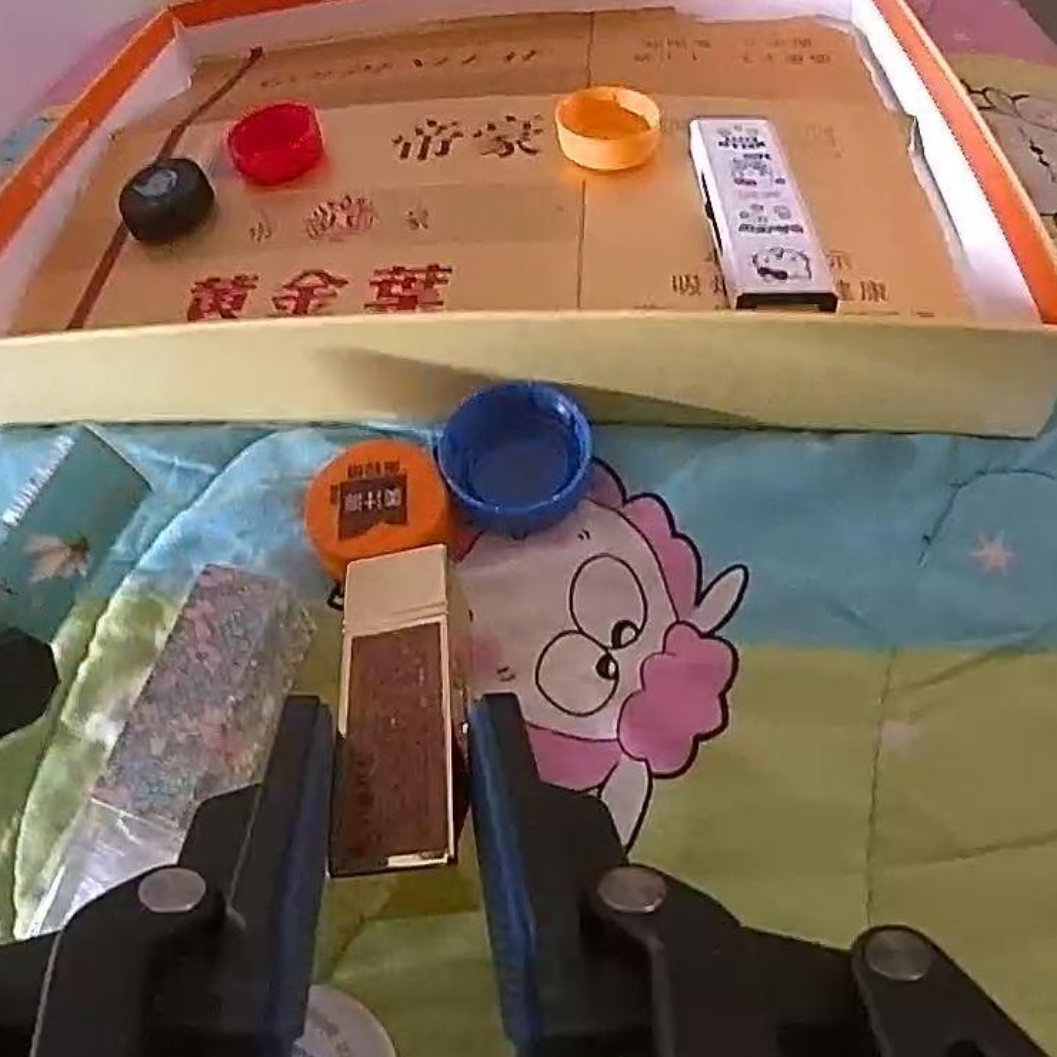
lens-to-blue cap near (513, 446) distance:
0.182m
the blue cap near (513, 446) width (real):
0.031m
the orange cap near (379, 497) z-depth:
0.175m
